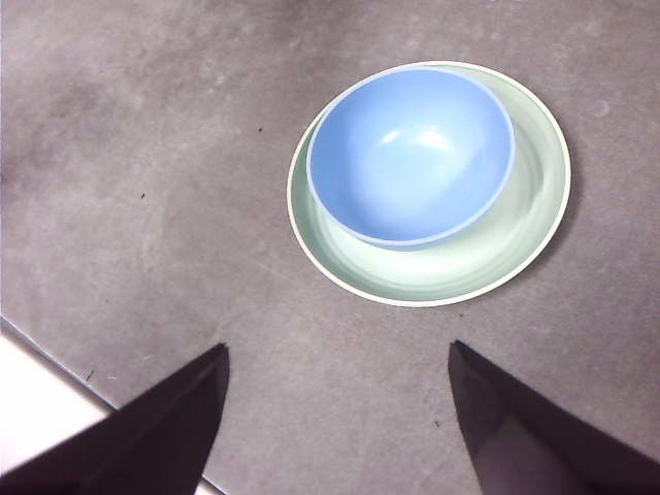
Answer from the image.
Which one is closer to the fingertips here, the plate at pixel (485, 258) or the white strip?
the plate
In the wrist camera, up or down from the end effector centerline, how far is the bowl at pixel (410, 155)?
It's 5 millimetres up.
Left or right of the gripper: the bowl?
For the bowl, it's right.
what's the forward distance to the bowl from the fingertips along the gripper's pointing direction
Still 268 millimetres.
